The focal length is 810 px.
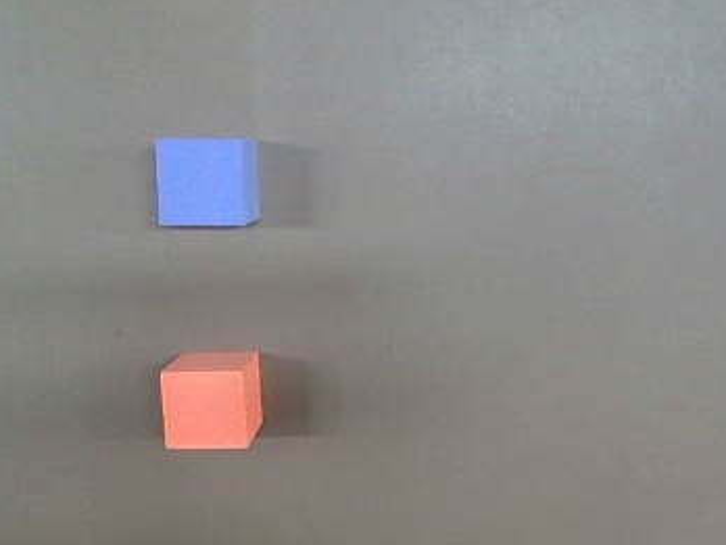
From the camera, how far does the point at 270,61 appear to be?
616 mm

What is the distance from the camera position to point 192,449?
2.195 ft

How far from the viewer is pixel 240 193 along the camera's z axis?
22.56 inches

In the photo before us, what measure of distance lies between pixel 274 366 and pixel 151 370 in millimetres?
100

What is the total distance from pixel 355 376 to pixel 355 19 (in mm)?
273

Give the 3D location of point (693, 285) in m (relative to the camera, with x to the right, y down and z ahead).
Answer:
(0.260, 0.010, 0.617)

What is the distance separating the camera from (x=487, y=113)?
610mm

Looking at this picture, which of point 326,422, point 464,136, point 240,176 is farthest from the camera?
point 326,422

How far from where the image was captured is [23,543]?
2.278ft

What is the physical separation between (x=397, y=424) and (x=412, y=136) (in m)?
0.230

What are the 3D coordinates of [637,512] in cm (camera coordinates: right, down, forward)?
(22.9, 20.0, 65.0)

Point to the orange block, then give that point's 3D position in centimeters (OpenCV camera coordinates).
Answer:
(207,399), at (-11.4, 9.4, 59.9)

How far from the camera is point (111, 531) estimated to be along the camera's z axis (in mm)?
687

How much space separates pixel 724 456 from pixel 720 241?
178 millimetres

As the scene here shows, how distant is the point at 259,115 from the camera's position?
623 millimetres

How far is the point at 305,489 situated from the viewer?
26.33 inches

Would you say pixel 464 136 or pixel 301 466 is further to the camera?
pixel 301 466

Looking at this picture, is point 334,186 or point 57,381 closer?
point 334,186

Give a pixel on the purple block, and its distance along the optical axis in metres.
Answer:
(203, 184), 0.574 metres
